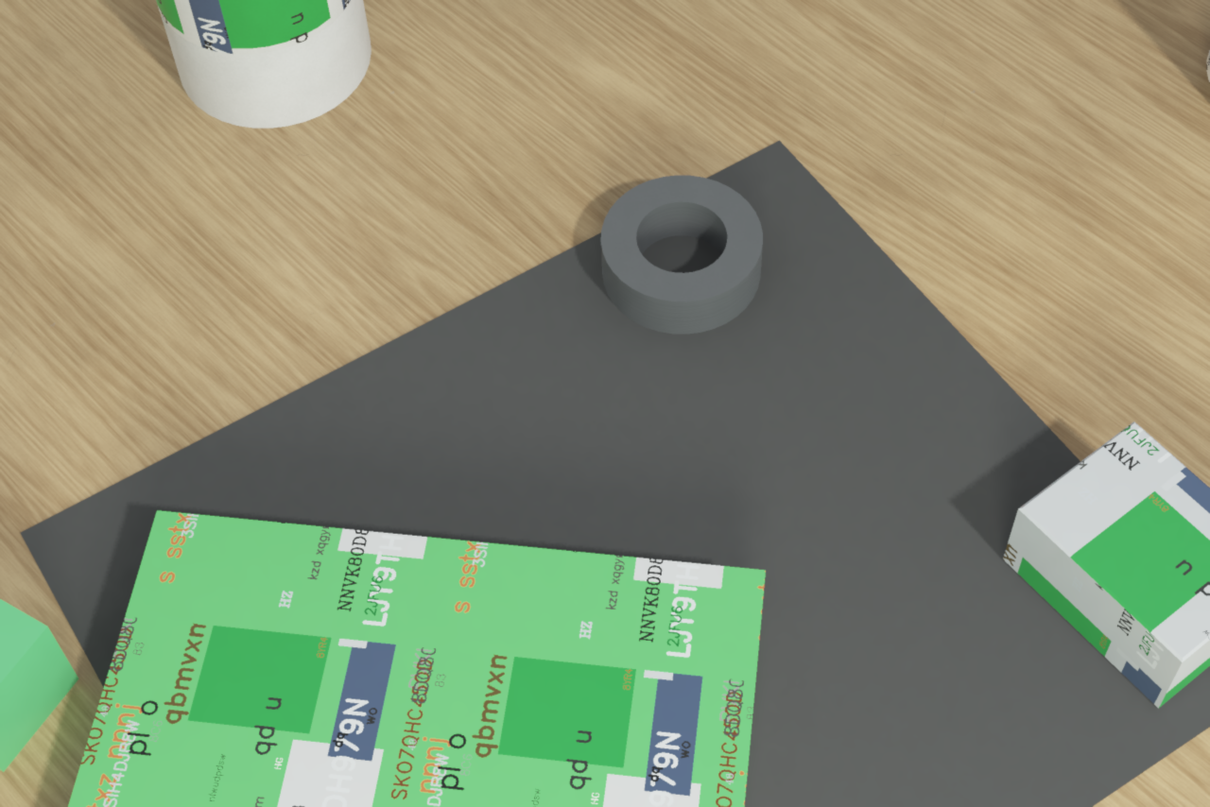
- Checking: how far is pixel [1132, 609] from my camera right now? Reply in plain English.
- 22.0 in from the camera.
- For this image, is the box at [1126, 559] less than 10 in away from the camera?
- No
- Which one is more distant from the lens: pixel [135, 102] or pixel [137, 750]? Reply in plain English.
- It would be pixel [135, 102].
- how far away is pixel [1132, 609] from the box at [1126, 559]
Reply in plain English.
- Straight line: 0.7 in.
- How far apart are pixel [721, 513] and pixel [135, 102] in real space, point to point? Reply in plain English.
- Somewhere around 11.5 in.
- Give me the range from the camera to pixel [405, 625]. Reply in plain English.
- It's roughly 22.3 in from the lens.
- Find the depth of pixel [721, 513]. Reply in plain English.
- I'd estimate 24.4 in.
